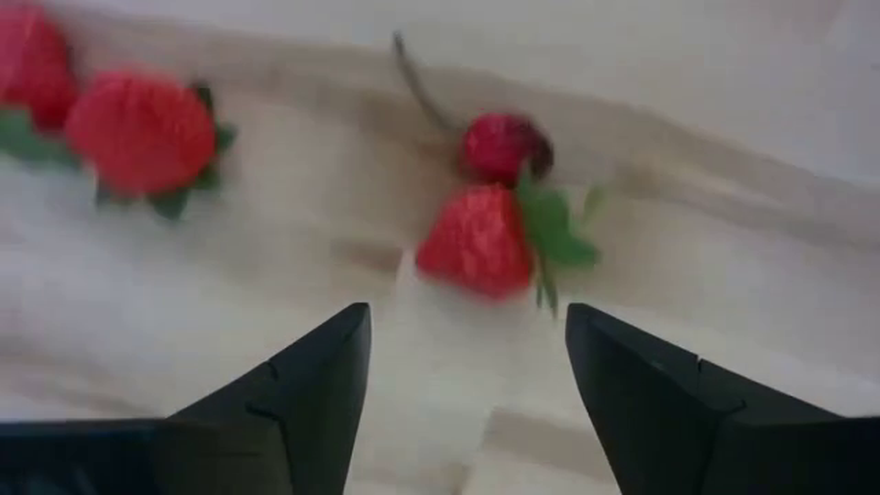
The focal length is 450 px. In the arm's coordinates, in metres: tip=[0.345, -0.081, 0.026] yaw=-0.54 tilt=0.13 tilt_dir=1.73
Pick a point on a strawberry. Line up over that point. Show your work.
Strawberry: at (479, 241)
Spot straight below the gripper: (483, 301)
Gap right in the image: about -0.001 m
Gap up in the image: about 0.018 m
Image right, in the arm's axes = (cos(yaw), sin(yaw)) = (cos(-0.54), sin(-0.54)) = (0.858, -0.514)
Image up, in the arm's axes = (-sin(yaw), cos(yaw)) = (0.514, 0.858)
Move = gap right * image right + gap up * image up = -0.001 * (0.858, -0.514) + 0.018 * (0.514, 0.858) = (0.008, 0.016) m
Goal = tip + move = (0.345, -0.081) + (0.008, 0.016) = (0.353, -0.065) m
Distance to move = sqrt(0.008^2 + 0.016^2) = 0.018 m
Lined up before moving (within 0.02 m)? 0.018 < 0.02, so yes
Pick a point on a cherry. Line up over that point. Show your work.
Cherry: at (502, 145)
Spot straight below the gripper: (483, 301)
Gap right in the image: about 0.004 m
Gap up in the image: about 0.042 m
Image right, in the arm's axes = (cos(yaw), sin(yaw)) = (cos(-0.54), sin(-0.54)) = (0.858, -0.514)
Image up, in the arm's axes = (-sin(yaw), cos(yaw)) = (0.514, 0.858)
Move = gap right * image right + gap up * image up = 0.004 * (0.858, -0.514) + 0.042 * (0.514, 0.858) = (0.025, 0.034) m
Goal = tip + move = (0.345, -0.081) + (0.025, 0.034) = (0.370, -0.047) m
Distance to move = sqrt(0.025^2 + 0.034^2) = 0.042 m
Lined up before moving (within 0.02 m)? 0.042 >= 0.02, so no
